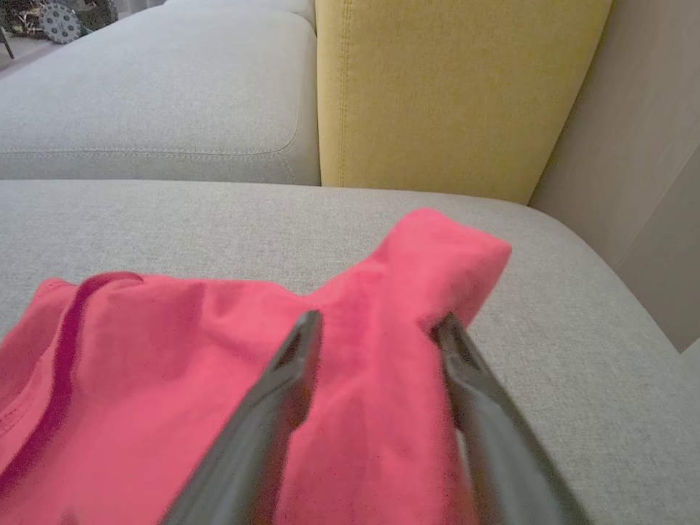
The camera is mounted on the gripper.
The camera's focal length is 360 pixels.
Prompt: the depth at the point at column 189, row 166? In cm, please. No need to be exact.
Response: around 52 cm

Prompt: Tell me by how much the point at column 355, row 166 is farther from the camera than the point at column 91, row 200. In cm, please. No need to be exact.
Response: around 16 cm

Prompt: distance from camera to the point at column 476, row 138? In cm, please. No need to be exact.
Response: around 46 cm

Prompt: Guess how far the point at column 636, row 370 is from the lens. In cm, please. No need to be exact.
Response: around 23 cm

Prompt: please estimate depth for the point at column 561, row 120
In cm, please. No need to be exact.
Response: around 45 cm

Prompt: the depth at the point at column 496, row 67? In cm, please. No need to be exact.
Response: around 40 cm

